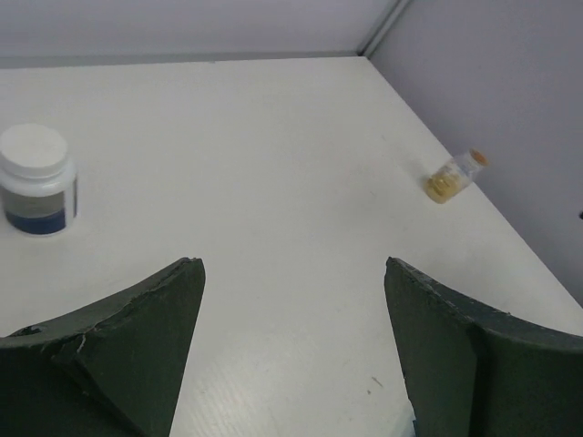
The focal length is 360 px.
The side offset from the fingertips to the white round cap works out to 0.174 m left.
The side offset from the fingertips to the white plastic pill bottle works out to 0.169 m left.
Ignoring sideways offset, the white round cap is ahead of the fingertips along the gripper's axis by 0.103 m.
